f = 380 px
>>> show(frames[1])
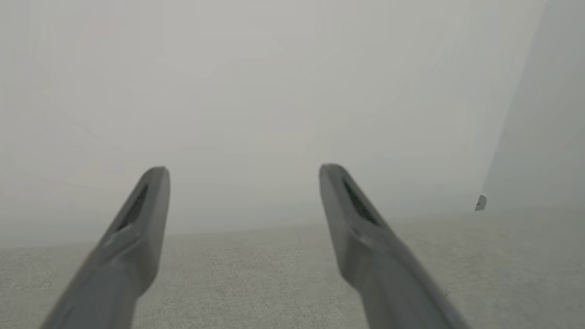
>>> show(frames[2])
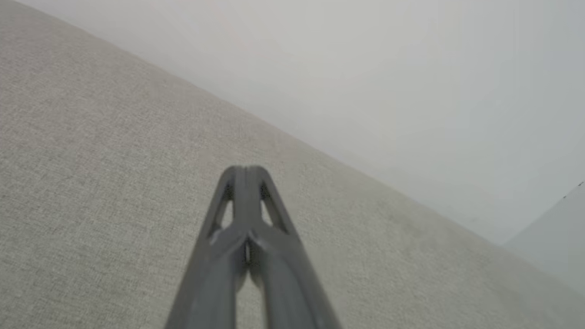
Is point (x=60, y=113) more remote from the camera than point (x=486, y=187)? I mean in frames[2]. No.
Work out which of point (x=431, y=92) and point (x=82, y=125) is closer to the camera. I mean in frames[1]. point (x=82, y=125)
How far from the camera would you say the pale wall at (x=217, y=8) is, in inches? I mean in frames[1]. 16.9
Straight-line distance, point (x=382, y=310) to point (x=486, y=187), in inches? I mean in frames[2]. 22.3
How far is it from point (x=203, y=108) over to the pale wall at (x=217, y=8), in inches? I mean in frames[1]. 5.0
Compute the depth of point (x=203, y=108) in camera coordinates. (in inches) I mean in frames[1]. 18.7
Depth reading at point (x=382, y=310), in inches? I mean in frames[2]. 11.9
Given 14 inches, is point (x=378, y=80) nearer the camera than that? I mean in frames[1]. No.
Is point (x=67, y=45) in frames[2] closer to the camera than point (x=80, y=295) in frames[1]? No.
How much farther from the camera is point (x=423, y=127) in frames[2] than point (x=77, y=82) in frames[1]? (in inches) 11.2
